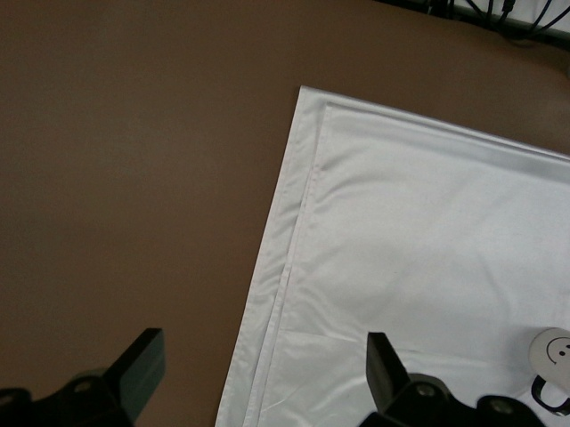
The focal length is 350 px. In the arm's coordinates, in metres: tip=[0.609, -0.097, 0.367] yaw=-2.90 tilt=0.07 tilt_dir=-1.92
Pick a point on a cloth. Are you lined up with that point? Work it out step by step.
Cloth: pixel (416, 229)
Where the gripper would land: (272, 250)
Offset right in the picture: about 0.225 m
Offset up in the picture: about 0.028 m
Picture right, in the arm's axes = (cos(yaw), sin(yaw)) = (cos(-2.90), sin(-2.90)) = (-0.971, -0.239)
Picture up, in the arm's axes = (-sin(yaw), cos(yaw)) = (0.239, -0.971)
Move = offset right * picture right + offset up * picture up = 0.225 * (-0.971, -0.239) + 0.028 * (0.239, -0.971) = (-0.212, -0.081) m
Target = tip + move = (0.609, -0.097) + (-0.212, -0.081) = (0.397, -0.178) m
Distance to move = sqrt((-0.212)^2 + (-0.081)^2) = 0.227 m
Lined up (within 0.02 m)? 0.227 >= 0.02, so no
